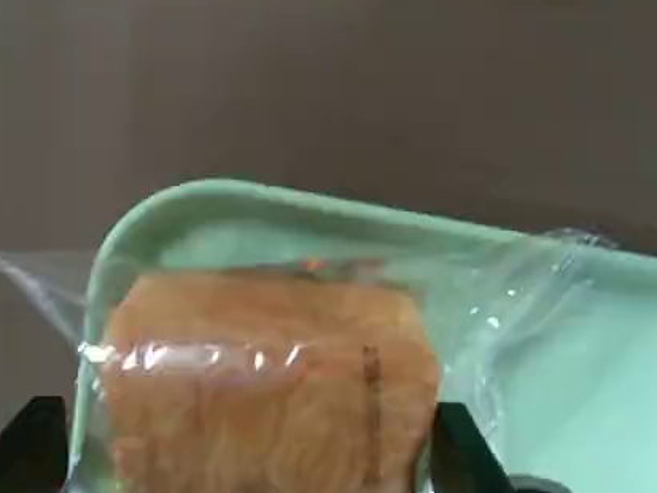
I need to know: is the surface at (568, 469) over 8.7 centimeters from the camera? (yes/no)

Yes

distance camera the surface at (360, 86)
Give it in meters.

0.156 meters

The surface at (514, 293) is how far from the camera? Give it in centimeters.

17.0 centimeters

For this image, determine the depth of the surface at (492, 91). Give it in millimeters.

157 millimeters

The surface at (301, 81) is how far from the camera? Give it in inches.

6.1 inches

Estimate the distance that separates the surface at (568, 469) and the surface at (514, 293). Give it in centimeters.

5.7 centimeters

